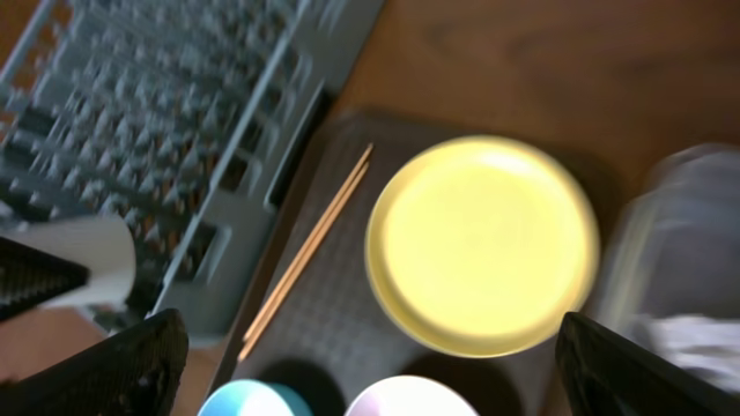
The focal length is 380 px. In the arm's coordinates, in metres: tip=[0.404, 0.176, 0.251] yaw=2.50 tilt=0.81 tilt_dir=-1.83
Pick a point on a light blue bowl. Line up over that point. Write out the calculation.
Light blue bowl: at (248, 398)
Spot straight below the gripper: (474, 331)
Offset right in the picture ≈ -0.217 m
Offset up in the picture ≈ -0.064 m
Picture right, in the arm's axes = (cos(yaw), sin(yaw)) = (cos(2.50), sin(2.50)) = (-0.801, 0.598)
Picture up, in the arm's axes = (-sin(yaw), cos(yaw)) = (-0.598, -0.801)
Move = offset right × picture right + offset up × picture up = -0.217 × (-0.801, 0.598) + (-0.064) × (-0.598, -0.801) = (0.212, -0.079) m
Goal = tip + move = (0.404, 0.176) + (0.212, -0.079) = (0.616, 0.097) m
Length of the move = √(0.212² + (-0.079)²) = 0.226 m
Already lined up (within 0.02 m)? 0.226 ≥ 0.02, so no
